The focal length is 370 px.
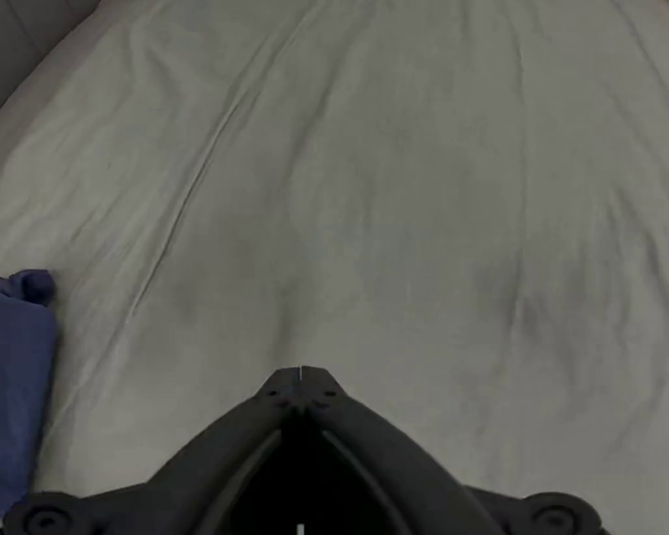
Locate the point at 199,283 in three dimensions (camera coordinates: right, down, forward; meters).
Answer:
(-0.099, 0.014, 0.261)

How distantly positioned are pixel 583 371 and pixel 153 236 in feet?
1.113

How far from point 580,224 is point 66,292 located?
0.432m

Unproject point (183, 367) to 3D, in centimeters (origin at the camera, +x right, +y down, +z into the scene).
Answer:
(-10.1, 7.1, 23.5)

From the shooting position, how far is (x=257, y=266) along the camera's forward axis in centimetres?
26.3

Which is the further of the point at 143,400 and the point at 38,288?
the point at 38,288

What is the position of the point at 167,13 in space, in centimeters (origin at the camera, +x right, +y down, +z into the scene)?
(-29.0, -44.0, 49.6)

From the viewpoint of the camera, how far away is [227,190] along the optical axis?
296mm

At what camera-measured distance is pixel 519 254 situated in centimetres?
24.7

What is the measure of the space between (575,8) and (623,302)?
480 mm

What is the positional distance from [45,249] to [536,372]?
1.413ft

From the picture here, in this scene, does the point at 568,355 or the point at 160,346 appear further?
the point at 160,346

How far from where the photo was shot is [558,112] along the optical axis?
0.990 ft

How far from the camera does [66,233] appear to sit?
298mm

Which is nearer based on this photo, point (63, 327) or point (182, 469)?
point (182, 469)

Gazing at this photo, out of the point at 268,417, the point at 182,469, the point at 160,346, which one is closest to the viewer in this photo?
the point at 182,469

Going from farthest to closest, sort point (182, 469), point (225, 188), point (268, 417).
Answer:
point (225, 188) > point (268, 417) > point (182, 469)

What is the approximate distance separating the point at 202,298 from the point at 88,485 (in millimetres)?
170

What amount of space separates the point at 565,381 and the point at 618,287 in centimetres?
8.7

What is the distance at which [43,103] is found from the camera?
0.428m

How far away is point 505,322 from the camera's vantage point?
0.228 meters

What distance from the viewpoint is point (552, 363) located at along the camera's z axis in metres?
0.212

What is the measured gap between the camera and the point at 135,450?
209mm
